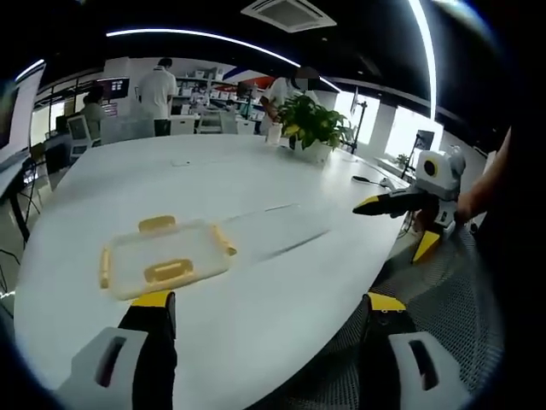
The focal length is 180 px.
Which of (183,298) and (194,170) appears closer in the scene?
(183,298)

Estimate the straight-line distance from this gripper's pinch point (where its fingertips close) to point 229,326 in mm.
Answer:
91

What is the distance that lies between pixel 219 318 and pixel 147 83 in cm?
285.9

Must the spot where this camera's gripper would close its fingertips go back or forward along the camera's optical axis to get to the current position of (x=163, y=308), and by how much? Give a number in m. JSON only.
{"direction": "back", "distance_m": 0.050}

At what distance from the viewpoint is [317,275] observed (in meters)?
0.252

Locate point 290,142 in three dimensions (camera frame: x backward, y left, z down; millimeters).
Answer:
(-1052, -127, -424)

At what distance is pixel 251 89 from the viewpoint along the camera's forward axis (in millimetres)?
3601

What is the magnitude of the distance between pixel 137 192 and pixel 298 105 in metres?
0.779

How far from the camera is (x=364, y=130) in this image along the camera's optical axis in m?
4.954

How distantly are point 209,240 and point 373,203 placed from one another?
0.859ft

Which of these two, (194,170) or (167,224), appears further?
(194,170)

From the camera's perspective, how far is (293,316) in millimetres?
187

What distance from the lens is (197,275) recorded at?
0.207m

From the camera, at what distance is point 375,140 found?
188.40 inches

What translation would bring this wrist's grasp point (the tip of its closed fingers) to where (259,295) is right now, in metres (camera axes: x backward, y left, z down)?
(-0.081, 0.010, 0.053)

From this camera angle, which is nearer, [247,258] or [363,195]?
[247,258]

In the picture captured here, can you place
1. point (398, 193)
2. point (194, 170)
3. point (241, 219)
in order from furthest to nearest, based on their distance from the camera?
point (194, 170) → point (241, 219) → point (398, 193)

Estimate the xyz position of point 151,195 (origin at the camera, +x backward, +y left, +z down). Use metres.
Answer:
(-0.340, 0.263, -0.036)

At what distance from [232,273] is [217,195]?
219mm

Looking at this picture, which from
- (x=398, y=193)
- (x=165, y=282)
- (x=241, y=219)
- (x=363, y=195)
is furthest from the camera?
(x=363, y=195)

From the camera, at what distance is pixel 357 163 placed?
1.281 meters

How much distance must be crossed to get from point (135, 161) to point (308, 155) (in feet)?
2.463

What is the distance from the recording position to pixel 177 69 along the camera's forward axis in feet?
12.832

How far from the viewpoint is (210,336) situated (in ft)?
0.477

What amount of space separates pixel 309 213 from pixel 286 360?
0.317 m

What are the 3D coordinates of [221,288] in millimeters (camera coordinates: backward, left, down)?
(-202, 59, 94)

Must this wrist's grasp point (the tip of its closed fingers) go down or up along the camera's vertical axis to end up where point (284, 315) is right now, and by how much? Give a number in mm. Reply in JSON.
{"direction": "down", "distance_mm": 71}
